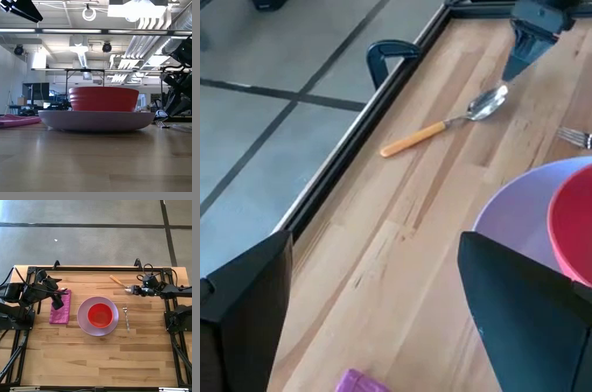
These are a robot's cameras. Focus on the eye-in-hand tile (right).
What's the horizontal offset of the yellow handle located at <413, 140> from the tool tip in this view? 3.1 inches to the right
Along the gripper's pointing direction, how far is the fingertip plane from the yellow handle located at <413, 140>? 16.9 inches
